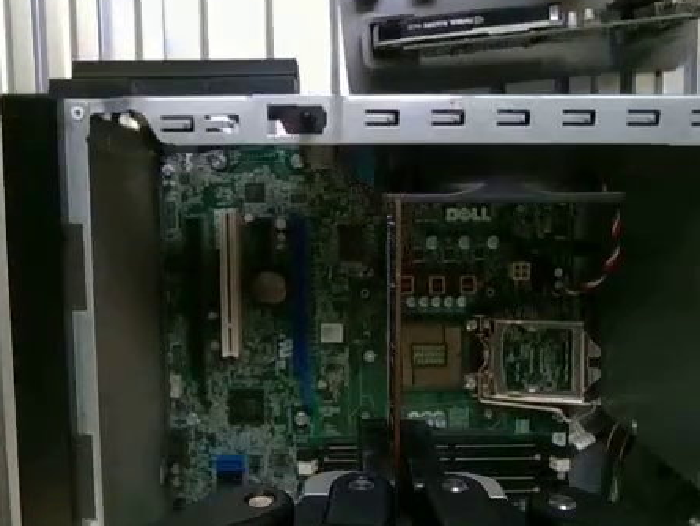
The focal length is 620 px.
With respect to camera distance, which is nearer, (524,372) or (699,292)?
(699,292)

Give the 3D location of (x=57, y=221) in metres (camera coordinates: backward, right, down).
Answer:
(-0.215, -0.102, -0.015)

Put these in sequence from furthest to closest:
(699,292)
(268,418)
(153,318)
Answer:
(268,418) → (153,318) → (699,292)

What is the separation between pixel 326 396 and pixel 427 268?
9.8 centimetres

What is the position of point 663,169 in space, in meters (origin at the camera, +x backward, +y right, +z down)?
(-0.277, 0.141, -0.042)

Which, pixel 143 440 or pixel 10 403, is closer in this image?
pixel 143 440

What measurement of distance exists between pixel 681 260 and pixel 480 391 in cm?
14.9

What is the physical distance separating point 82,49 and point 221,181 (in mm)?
114

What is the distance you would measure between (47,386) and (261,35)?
23.6 centimetres

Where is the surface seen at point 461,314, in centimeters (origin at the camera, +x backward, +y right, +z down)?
(-37.4, 6.7, 3.0)

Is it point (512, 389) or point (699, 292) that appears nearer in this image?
point (699, 292)

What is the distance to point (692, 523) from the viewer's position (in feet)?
1.30

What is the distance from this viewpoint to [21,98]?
207 millimetres

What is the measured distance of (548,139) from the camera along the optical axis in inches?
8.17

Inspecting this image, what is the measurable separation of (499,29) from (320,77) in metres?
0.12

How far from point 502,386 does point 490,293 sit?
0.182 feet

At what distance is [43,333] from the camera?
8.58 inches

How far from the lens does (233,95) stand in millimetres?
227

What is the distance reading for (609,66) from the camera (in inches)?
14.45

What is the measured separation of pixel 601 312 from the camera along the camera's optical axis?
13.85 inches

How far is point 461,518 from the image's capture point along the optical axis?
0.10 m

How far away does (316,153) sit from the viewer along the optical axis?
36.4 centimetres

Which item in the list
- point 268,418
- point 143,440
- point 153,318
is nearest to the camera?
point 143,440
